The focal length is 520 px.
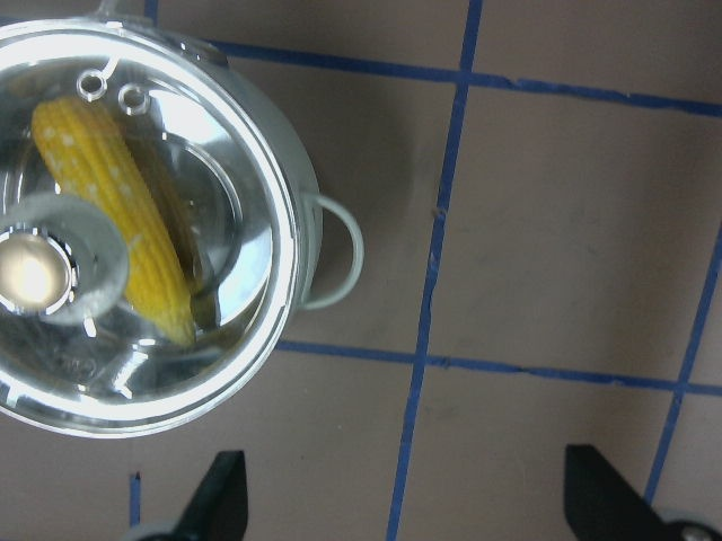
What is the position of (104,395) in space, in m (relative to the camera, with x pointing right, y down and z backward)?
(-0.169, 0.082, -0.333)

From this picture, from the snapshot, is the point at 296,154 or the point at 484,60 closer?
the point at 296,154

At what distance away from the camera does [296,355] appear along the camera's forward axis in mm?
454

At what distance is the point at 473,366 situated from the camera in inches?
18.00

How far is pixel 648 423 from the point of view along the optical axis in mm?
471

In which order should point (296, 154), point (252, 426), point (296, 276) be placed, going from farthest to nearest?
point (252, 426)
point (296, 154)
point (296, 276)

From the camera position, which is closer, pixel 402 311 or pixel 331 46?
pixel 331 46

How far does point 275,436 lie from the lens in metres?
0.473

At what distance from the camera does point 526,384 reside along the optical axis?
0.462 metres

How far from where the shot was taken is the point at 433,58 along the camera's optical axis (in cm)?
39.7

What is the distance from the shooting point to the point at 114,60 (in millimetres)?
288

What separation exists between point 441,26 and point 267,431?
0.369 meters

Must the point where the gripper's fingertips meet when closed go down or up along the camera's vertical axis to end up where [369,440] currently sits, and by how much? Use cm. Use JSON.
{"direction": "down", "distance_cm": 9.7}

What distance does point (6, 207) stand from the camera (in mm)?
363

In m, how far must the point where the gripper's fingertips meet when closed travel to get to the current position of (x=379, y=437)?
0.328

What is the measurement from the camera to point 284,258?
1.000ft

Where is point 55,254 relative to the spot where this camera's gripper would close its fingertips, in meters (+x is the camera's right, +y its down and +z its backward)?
(-0.154, -0.066, -0.079)

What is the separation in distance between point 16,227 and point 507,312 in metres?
0.353

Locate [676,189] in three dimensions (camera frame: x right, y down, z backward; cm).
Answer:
(25.0, -6.3, -42.2)

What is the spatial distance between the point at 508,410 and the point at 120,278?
1.133 ft

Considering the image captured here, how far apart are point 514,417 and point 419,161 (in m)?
0.244

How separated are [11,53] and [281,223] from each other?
0.168m

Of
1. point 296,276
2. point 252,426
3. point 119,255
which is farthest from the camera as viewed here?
point 252,426

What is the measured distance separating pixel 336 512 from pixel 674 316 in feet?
1.154

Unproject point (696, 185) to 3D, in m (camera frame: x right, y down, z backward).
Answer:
(0.266, -0.066, -0.421)

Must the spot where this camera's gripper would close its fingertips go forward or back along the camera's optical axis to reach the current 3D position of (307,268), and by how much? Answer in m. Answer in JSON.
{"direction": "forward", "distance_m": 0.155}
